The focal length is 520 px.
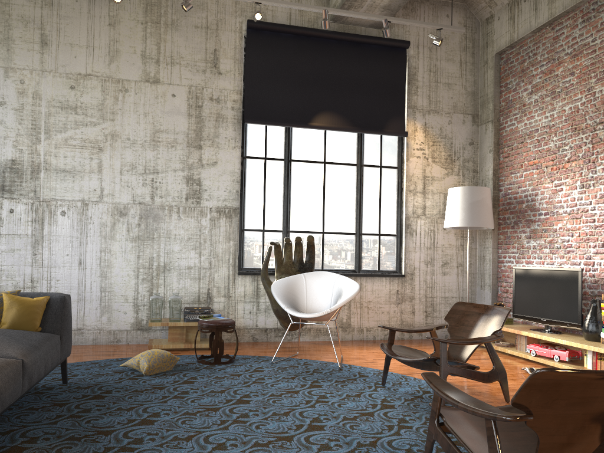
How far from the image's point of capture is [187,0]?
6.16 m

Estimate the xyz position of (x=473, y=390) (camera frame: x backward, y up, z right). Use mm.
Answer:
(-4828, -1361, 1588)

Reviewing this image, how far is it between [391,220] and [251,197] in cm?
217

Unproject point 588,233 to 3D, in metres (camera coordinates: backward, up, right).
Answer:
(-6.17, 0.12, 3.38)

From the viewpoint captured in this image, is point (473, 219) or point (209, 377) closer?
point (209, 377)

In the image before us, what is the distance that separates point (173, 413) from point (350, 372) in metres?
2.15

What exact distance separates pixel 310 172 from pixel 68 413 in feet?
15.8

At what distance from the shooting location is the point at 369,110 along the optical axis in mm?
7790

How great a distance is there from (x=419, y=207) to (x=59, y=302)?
17.5ft

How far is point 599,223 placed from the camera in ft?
19.8

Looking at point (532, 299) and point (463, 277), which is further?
point (463, 277)

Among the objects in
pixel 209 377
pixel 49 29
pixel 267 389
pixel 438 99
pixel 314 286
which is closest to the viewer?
pixel 267 389

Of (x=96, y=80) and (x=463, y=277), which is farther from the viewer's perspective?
(x=463, y=277)

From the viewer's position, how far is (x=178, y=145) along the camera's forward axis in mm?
7115

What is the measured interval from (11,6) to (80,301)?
3.85 m

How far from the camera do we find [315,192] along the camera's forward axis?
7.69 m

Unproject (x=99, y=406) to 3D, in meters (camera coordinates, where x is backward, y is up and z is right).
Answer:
(-4.04, -1.26, -1.57)

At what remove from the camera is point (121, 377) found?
5.00 m

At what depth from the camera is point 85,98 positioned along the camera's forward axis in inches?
269

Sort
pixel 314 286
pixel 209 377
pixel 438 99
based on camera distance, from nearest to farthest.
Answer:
pixel 209 377 → pixel 314 286 → pixel 438 99

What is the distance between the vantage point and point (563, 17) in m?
6.69

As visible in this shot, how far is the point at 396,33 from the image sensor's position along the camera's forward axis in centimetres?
794

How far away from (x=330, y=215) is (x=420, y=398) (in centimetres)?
372
